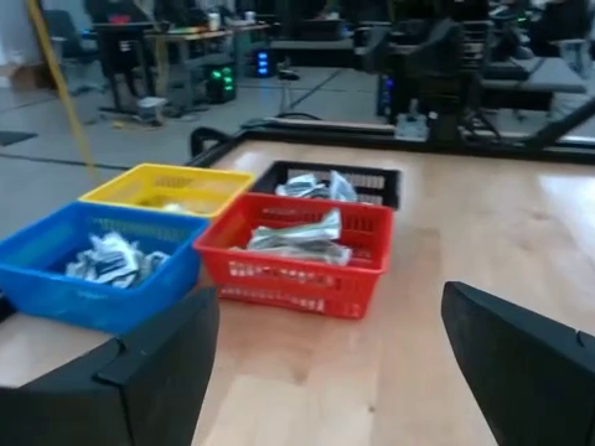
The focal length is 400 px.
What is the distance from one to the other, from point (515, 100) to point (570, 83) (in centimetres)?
12.6

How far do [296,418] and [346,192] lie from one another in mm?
249

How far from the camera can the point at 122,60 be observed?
3.487 meters

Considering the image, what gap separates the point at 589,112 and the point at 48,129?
12.673 feet

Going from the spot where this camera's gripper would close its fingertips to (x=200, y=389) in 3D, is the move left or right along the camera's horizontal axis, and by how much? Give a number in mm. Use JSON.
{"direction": "left", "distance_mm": 30}

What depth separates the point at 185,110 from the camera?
3675 millimetres

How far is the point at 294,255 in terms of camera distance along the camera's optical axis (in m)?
0.337

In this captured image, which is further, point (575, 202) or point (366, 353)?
point (575, 202)

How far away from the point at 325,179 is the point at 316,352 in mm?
253

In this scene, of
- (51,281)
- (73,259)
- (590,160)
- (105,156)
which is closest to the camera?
(51,281)

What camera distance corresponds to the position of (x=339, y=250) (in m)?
0.342

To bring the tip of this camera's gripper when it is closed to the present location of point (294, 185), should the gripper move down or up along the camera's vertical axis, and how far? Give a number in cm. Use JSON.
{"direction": "up", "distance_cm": 6.4}

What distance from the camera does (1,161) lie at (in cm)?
274.2

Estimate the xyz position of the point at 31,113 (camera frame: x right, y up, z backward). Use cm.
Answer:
(-258.7, 106.6, -383.5)

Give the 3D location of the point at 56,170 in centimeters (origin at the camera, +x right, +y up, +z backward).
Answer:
(-158.3, 34.5, -259.3)

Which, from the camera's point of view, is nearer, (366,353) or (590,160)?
(366,353)

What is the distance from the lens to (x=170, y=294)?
0.318m

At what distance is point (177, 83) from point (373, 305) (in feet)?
12.240

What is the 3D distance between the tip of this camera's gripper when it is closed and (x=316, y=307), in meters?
0.216

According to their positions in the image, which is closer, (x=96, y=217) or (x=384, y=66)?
(x=96, y=217)

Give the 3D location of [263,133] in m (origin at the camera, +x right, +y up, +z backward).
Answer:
(-0.066, 0.171, -0.769)

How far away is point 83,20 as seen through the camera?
374.6 centimetres

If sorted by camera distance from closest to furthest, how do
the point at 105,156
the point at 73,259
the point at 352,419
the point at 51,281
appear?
1. the point at 352,419
2. the point at 51,281
3. the point at 73,259
4. the point at 105,156

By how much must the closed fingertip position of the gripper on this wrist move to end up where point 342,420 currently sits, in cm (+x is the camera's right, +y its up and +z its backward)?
(1.9, -9.8, -12.8)

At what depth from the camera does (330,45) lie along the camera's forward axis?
3.520ft

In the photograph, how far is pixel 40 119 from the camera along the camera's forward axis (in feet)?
12.117

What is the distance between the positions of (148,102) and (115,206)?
345.5cm
